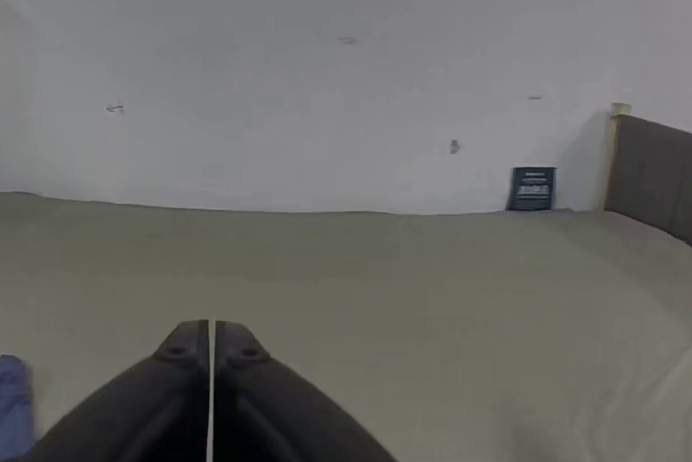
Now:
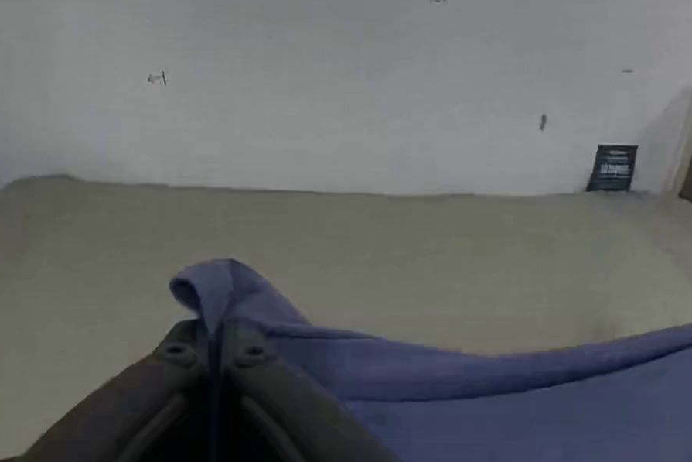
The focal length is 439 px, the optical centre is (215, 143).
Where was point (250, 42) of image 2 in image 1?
[191, 79]
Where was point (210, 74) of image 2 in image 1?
[158, 106]
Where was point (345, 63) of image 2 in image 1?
[270, 97]
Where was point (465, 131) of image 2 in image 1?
[378, 156]
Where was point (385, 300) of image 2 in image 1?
[296, 275]
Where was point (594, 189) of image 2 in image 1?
[515, 208]
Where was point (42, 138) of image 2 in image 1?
[12, 159]
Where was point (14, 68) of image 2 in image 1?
out of view
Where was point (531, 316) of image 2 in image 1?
[433, 288]
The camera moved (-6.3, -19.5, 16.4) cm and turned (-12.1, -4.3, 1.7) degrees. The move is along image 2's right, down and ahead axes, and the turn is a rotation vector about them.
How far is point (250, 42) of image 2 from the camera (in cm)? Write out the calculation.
Same point in image 1: (191, 79)
Lens distortion: small
Corrected for the turn = (191, 79) rotated by (12.1, 4.3, -1.7) degrees = (220, -20)
Parallax in y = -20 − 42 = -62 px
Pixels from centre = -20 − 143 = -163 px
Depth = (focal length × move down − pixels from centre × move ahead) ÷ parallax = (439 × (-19.5) − (-163) × 16.4) ÷ (-62) = (-8560.5 − (-2673.2)) ÷ (-62) = -5887.3 ÷ (-62) = 95.0 cm
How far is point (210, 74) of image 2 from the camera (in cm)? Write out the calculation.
Same point in image 1: (158, 106)
Lens distortion: small
Corrected for the turn = (158, 106) rotated by (12.1, 4.3, -1.7) degrees = (187, 11)
Parallax in y = 11 − 74 = -63 px
Pixels from centre = 11 − 143 = -132 px
Depth = (focal length × move down − pixels from centre × move ahead) ÷ parallax = (439 × (-19.5) − (-132) × 16.4) ÷ (-63) = (-8560.5 − (-2164.8)) ÷ (-63) = -6395.7 ÷ (-63) = 101.5 cm
